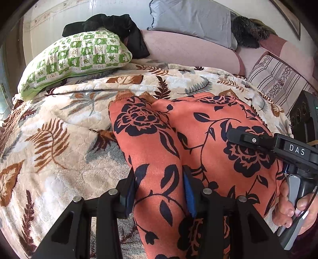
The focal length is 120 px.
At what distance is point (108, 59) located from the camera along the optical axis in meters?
0.343

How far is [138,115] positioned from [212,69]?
615 mm

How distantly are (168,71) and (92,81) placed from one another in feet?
1.043

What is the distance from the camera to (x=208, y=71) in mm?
539

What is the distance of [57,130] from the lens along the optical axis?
203 mm

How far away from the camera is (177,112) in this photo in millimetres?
200

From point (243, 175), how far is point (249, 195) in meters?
0.028

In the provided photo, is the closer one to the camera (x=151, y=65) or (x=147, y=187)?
(x=147, y=187)

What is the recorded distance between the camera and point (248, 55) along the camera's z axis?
58.2 centimetres

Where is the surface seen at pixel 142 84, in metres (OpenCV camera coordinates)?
(-0.053, -0.175, 0.377)

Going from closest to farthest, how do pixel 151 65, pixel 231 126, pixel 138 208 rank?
pixel 138 208, pixel 231 126, pixel 151 65

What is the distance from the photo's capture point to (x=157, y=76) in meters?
0.398

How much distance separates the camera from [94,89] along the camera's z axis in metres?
0.325

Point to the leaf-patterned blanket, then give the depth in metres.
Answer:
[60,129], 0.205 metres

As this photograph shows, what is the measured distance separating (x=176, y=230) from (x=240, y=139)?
0.122 metres

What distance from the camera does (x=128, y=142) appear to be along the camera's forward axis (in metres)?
0.123

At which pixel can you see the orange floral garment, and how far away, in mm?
[198, 140], 157 mm

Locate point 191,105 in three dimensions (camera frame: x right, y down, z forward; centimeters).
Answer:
(5.7, -5.3, 19.7)

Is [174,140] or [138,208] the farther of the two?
[174,140]
